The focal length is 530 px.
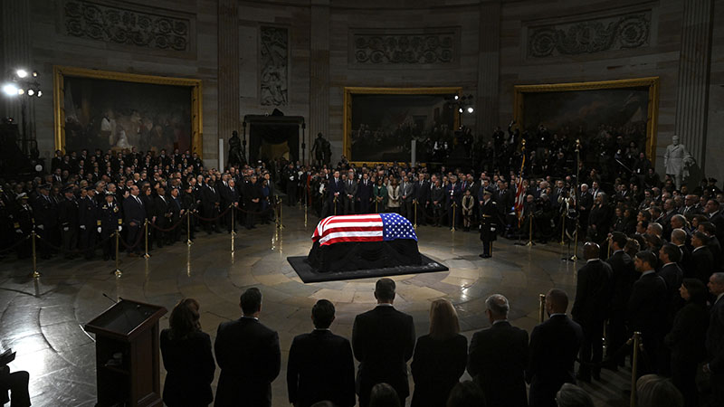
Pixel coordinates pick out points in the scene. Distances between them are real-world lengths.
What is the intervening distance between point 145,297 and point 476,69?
20.9m

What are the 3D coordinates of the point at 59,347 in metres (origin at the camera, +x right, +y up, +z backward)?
(-4.09, -1.95, -7.10)

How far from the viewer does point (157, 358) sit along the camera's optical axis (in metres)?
5.03

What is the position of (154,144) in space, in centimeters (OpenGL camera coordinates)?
(-953, 272, -2411)

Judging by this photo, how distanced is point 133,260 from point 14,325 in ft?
13.7

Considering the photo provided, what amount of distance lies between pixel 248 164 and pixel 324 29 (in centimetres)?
803

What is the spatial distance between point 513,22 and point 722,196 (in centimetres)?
1578

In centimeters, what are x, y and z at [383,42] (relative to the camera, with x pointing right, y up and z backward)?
(111, 840, -2733)

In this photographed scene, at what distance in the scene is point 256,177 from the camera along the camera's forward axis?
1805 centimetres

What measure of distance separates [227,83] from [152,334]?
22466mm

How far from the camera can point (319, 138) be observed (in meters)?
26.0

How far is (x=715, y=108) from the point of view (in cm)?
1852

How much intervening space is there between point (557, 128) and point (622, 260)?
18.4 meters

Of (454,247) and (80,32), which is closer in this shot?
(454,247)

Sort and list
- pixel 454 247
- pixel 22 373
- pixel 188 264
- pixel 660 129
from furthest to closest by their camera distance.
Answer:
pixel 660 129, pixel 454 247, pixel 188 264, pixel 22 373

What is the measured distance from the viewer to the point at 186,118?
82.4ft

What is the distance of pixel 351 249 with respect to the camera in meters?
11.2

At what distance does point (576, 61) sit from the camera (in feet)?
75.7

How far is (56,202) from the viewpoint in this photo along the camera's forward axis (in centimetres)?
1237

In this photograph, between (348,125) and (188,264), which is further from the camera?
(348,125)

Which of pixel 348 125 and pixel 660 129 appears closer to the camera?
pixel 660 129

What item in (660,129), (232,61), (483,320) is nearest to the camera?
(483,320)

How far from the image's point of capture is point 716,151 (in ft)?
60.7
